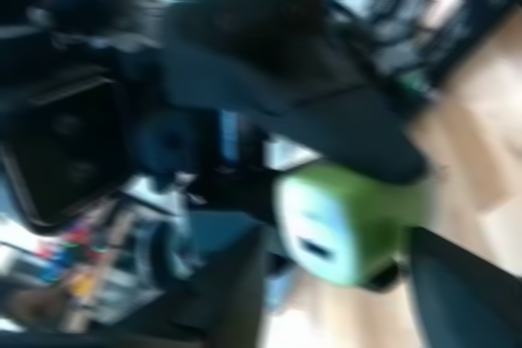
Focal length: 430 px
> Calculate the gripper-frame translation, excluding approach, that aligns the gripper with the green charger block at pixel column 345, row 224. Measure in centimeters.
left 0.1 and up 0.7
